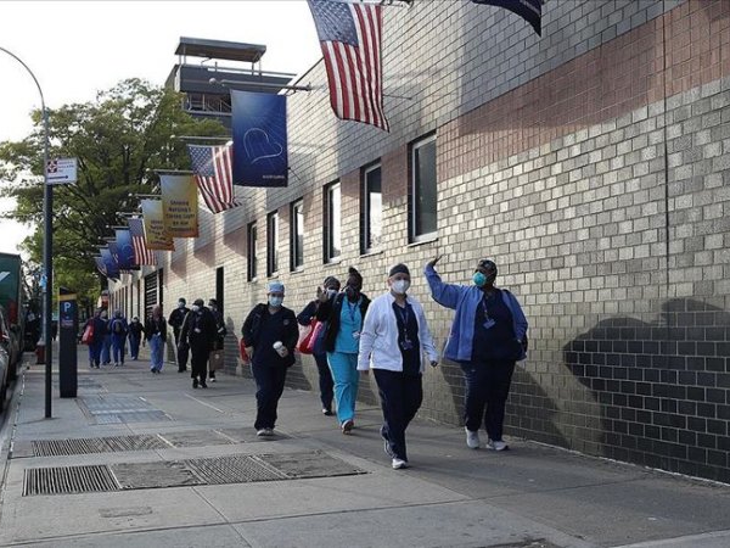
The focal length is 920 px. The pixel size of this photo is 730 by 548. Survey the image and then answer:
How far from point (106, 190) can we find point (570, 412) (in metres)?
33.7

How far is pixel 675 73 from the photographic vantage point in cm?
757

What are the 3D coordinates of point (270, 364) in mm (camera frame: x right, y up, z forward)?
(-1036, -996, 10118)

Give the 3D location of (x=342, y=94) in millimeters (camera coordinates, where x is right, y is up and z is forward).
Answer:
(-290, 2305, 11856)

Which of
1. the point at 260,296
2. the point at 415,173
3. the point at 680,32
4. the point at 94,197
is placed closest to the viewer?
the point at 680,32

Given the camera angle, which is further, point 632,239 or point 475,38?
point 475,38

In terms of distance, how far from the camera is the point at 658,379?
7617 millimetres

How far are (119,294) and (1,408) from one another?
131 feet

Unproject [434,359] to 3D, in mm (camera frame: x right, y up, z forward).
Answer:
(619, -760, 8198)

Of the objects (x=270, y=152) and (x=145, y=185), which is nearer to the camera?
(x=270, y=152)

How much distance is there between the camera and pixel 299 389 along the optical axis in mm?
16492

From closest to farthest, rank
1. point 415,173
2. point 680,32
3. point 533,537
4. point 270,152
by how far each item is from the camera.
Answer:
point 533,537
point 680,32
point 415,173
point 270,152

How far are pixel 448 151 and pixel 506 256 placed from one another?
200 cm

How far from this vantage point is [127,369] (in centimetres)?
2455

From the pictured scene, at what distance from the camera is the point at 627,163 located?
806 cm

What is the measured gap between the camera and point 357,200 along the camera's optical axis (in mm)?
14494

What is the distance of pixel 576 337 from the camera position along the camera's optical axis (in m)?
8.74

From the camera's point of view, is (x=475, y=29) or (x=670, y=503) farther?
(x=475, y=29)

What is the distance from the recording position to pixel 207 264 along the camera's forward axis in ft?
85.0

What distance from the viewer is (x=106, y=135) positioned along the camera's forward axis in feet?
131

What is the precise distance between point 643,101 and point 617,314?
72.5 inches

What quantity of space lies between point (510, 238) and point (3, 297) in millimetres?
22177

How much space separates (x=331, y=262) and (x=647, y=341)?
849 centimetres
